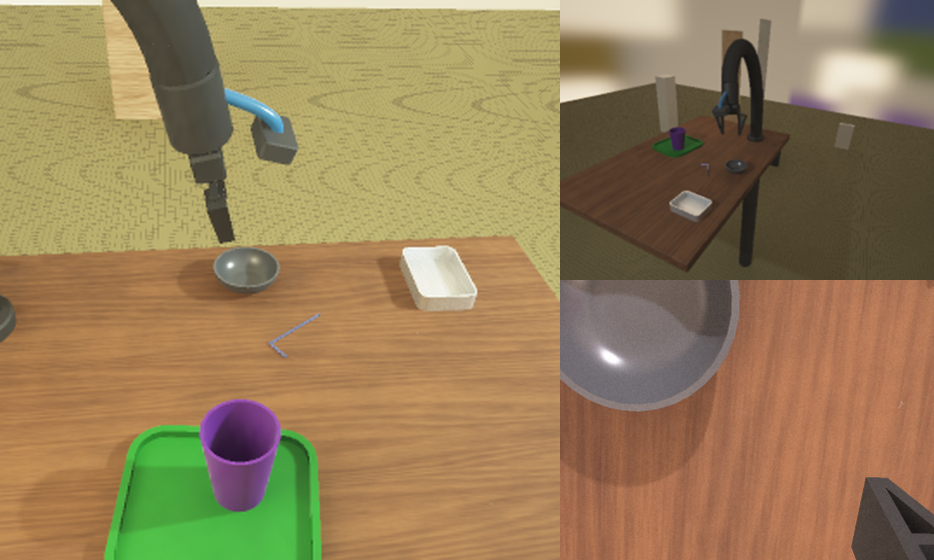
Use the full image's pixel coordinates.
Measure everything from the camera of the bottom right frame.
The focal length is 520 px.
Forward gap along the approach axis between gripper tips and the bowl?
Approx. 5.6 in.
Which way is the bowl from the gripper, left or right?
Left.
